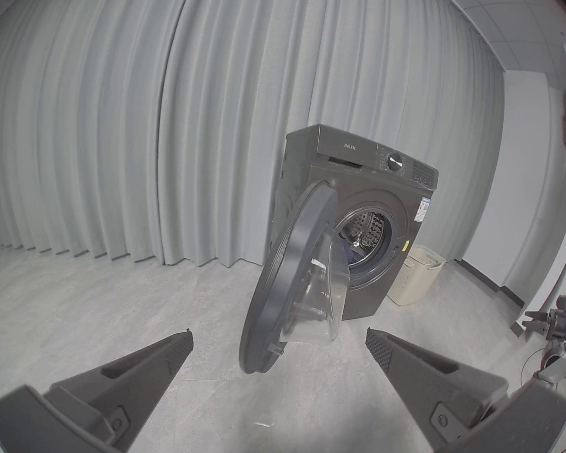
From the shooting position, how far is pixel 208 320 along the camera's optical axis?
75.3 cm

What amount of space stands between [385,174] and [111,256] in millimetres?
1558

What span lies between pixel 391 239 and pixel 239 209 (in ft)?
2.710

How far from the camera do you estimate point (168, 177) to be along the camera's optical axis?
2.863 ft

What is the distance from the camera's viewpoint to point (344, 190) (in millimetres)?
582

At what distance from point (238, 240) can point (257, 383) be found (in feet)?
2.699

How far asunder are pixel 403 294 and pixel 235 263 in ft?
3.751

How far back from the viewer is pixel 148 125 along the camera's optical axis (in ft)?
2.433

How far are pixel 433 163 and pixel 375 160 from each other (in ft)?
4.031

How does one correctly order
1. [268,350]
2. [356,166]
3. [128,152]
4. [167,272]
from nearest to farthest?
[268,350] → [356,166] → [128,152] → [167,272]

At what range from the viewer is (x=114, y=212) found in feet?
2.831

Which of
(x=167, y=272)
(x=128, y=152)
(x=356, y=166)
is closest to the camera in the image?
(x=356, y=166)

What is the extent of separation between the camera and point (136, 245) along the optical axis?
3.108ft

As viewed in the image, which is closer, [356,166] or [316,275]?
[316,275]

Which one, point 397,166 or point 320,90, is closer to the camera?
point 397,166

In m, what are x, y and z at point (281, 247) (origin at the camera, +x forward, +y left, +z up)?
(0.235, 0.002, -0.027)

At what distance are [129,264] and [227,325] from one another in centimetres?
81.2

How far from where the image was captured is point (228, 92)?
2.650 ft

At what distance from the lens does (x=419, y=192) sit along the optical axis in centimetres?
64.9

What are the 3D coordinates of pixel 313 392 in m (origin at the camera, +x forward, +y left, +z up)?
(0.523, -0.122, -0.614)

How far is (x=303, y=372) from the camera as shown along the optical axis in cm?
59.9

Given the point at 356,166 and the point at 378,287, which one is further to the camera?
the point at 378,287

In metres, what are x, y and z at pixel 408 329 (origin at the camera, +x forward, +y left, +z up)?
(0.867, -0.752, -0.597)
